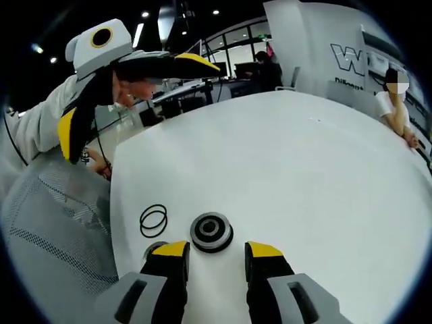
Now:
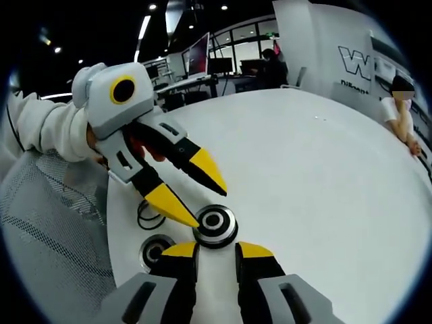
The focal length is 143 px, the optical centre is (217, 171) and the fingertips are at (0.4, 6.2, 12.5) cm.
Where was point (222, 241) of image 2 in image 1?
[218, 246]
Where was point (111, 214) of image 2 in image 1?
[115, 224]
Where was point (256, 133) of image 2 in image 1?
[250, 139]
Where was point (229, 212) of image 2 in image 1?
[225, 219]
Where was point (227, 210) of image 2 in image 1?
[222, 218]
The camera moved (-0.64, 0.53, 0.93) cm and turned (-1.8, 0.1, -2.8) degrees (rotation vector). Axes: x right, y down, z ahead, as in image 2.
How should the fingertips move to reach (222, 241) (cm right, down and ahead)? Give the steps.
In image 1: (218, 246)
Lens distortion: small
With the camera's turn undone = (218, 246) rotated by (1.8, -0.1, 2.8) degrees = (214, 240)
Shift in x = 214 - 222 = -8 px, too small to triangulate
Depth by eye: about 11.5 cm
Right of the camera: about 0.4 cm
Down from the camera: about 6.1 cm
Offset = (right, down, depth) - fingertips = (0.4, 6.1, 11.5) - (0.4, 6.2, 12.5) = (0.0, -0.1, -1.0) cm
Between the fingers? yes
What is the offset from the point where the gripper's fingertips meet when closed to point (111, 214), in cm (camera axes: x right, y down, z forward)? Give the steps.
In image 1: (115, 224)
Lens distortion: too large to triangulate
Depth by eye: about 16.3 cm
Right of the camera: about -15.8 cm
Down from the camera: about 6.5 cm
Offset = (right, down, depth) - fingertips = (-15.8, 6.5, 16.3) - (0.4, 6.2, 12.5) = (-16.2, 0.3, 3.8) cm
Between the fingers? no
